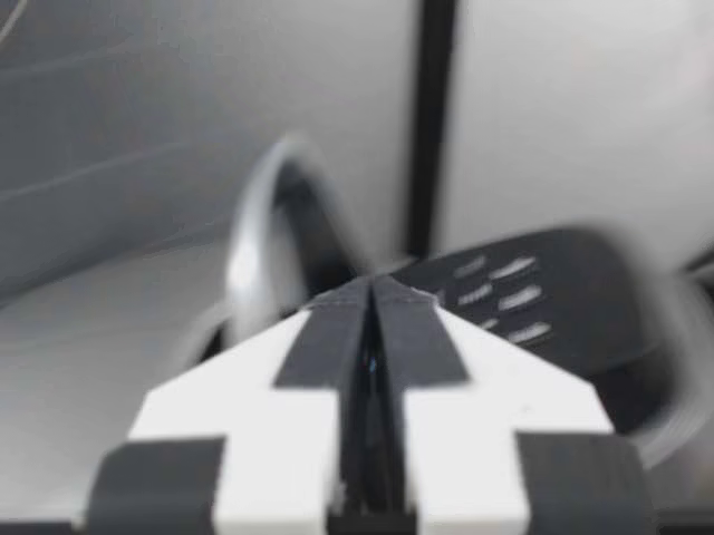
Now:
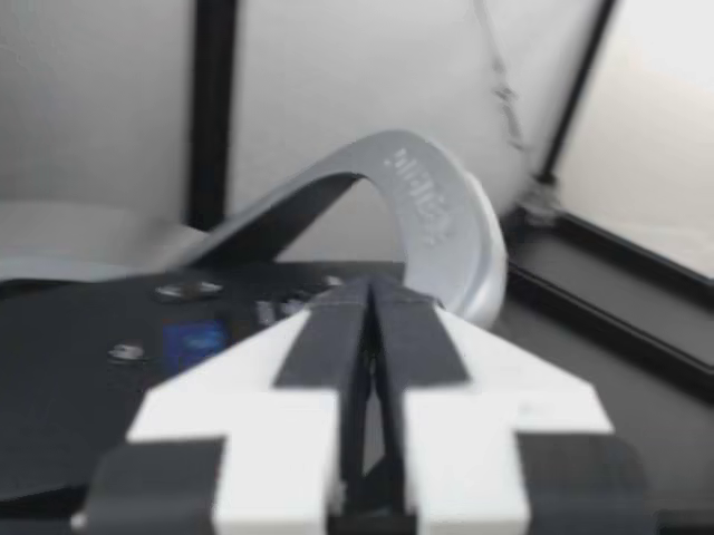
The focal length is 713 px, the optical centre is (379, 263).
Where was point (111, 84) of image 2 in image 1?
[334, 143]
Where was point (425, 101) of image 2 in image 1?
[626, 138]
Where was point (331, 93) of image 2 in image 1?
[530, 136]
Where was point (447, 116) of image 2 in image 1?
[650, 150]
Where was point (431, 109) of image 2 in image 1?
[632, 145]
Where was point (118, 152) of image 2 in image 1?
[338, 200]
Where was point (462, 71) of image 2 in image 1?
[666, 106]
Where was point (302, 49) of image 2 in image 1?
[502, 99]
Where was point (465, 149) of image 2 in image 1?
[670, 182]
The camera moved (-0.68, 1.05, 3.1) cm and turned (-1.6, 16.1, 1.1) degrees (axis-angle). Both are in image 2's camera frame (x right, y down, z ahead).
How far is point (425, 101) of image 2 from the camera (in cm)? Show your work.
In image 1: (626, 138)
Lens distortion: small
Without the rotation = (626, 138) rotated by (1.6, -16.1, -1.1) degrees = (415, 122)
Disparity in y = 122 − 101 = 21 px
Pixels from centre = 122 − 263 = -141 px
Depth = (focal length × move down − pixels from centre × move ahead) ÷ disparity = (713 × 1.05 − (-141) × 3.1) ÷ 21 = (748.65 − (-437.1)) ÷ 21 = 1185.75 ÷ 21 = 56.5 cm
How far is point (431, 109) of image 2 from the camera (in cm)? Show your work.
In image 1: (632, 145)
Lens distortion: small
Without the rotation = (632, 145) rotated by (1.6, -16.1, -1.1) degrees = (420, 129)
Disparity in y = 129 − 109 = 20 px
Pixels from centre = 129 − 263 = -134 px
Depth = (focal length × move down − pixels from centre × move ahead) ÷ disparity = (713 × 1.05 − (-134) × 3.1) ÷ 20 = (748.65 − (-415.4)) ÷ 20 = 1164.05 ÷ 20 = 58.2 cm
